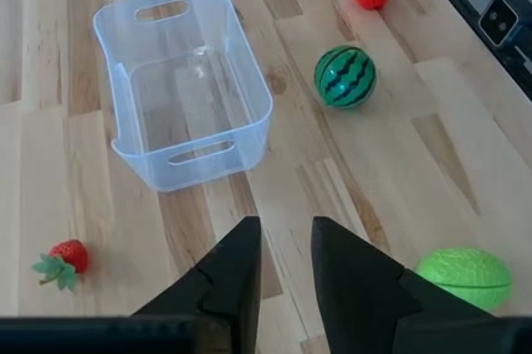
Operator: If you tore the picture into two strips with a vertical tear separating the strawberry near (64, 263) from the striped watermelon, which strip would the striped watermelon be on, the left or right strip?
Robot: right
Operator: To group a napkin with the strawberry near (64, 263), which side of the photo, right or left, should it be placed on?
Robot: left
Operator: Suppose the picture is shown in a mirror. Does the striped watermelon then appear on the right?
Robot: no
